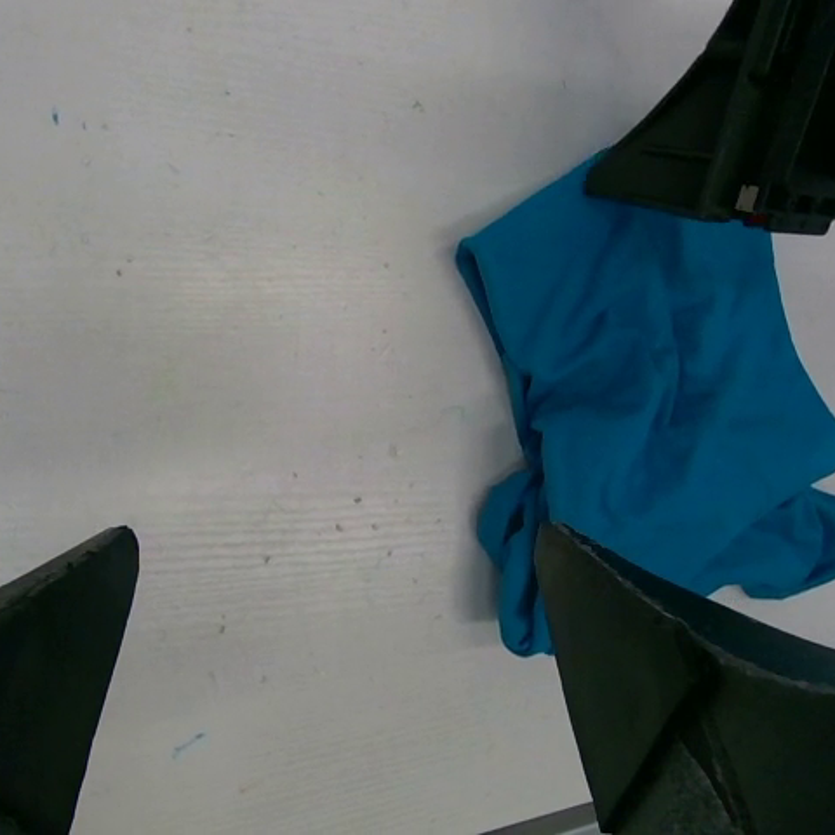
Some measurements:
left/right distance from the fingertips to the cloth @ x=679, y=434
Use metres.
right 0.172 m
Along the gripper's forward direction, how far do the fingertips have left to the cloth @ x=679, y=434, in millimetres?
154 mm
